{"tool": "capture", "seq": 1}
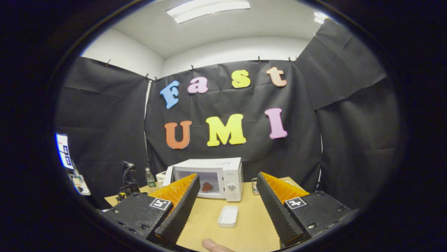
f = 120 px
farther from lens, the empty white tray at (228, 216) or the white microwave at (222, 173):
white microwave
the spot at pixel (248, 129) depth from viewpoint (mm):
1039
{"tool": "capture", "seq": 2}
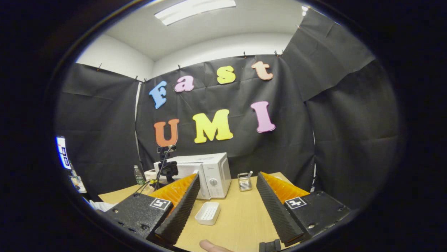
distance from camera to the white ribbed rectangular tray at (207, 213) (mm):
341
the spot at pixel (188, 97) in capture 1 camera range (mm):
1176
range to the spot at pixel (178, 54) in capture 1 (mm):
1689
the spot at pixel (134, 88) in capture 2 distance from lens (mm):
1105
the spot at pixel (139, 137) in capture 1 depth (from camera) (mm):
1031
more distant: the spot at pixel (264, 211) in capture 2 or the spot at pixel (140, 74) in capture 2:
spot at pixel (140, 74) in capture 2
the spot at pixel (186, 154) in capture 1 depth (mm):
1070
